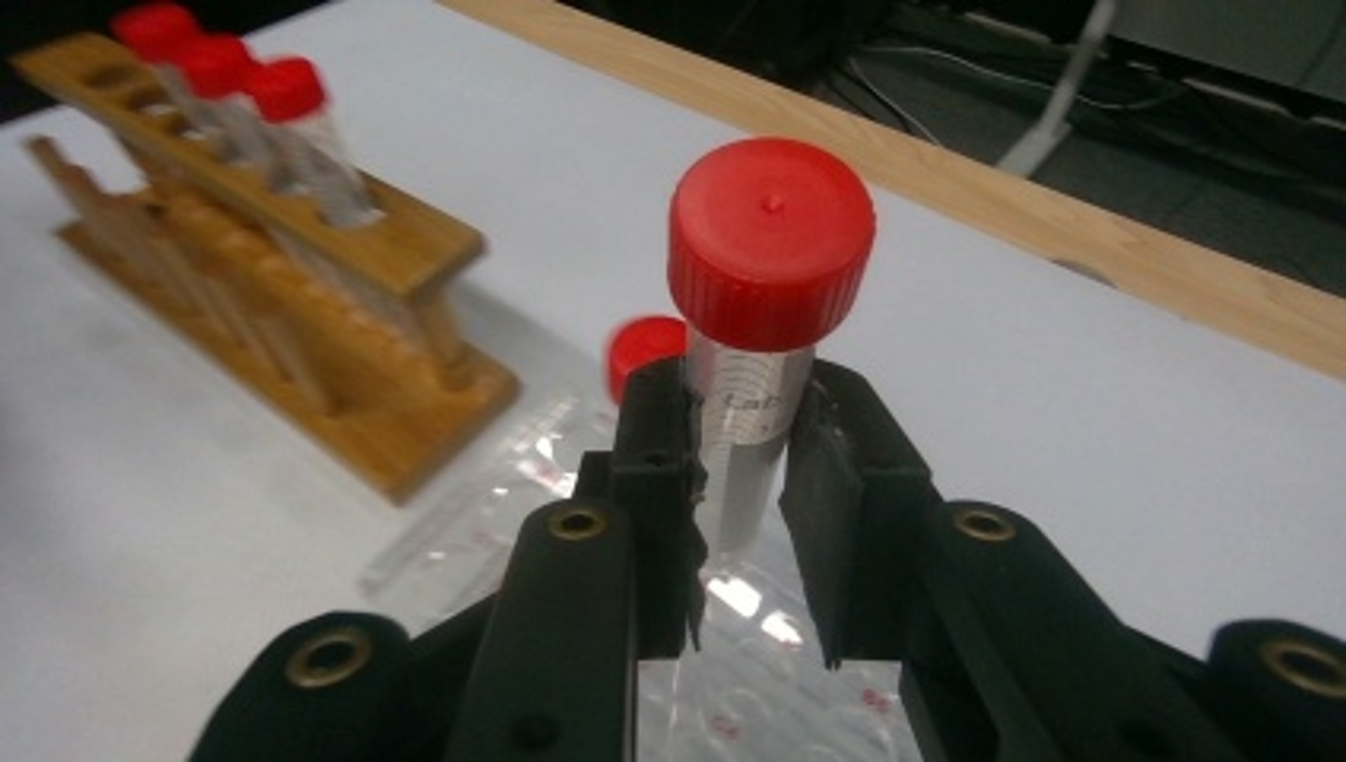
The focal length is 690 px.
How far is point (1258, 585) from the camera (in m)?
0.243
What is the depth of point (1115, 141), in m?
1.569
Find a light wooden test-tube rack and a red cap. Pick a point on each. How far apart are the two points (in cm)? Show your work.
Light wooden test-tube rack: pixel (306, 300), depth ≈ 30.3 cm
Red cap: pixel (772, 207), depth ≈ 6.7 cm
Gap in the image plane ≈ 17.2 cm
Depth gap = 30.3 - 6.7 = 23.6 cm
Straight-line distance = √(gap in the image plane² + depth gap²) = √(17.2² + 23.6²) = 29.2 cm
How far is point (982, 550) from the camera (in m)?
0.066
